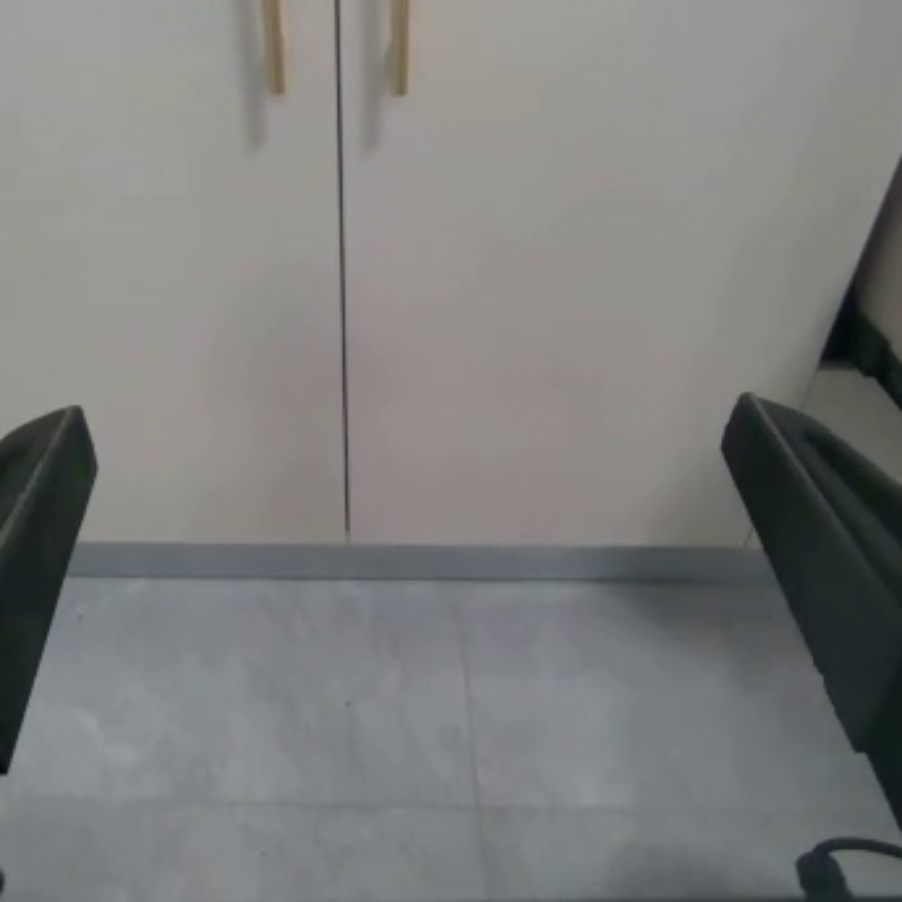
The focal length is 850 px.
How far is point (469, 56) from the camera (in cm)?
55.8
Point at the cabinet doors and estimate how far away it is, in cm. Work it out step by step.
Location: (354, 249)
Edge pixels: (346, 266), (853, 266)
Size in pixels = 853 - 346 = 507 px
Actual size ≈ 40.0 cm
Distance from the camera = focal length × actual size / size in pixels = 850 × 40.0 / 507 = 67.1 cm
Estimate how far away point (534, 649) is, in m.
0.921
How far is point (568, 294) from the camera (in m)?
0.683
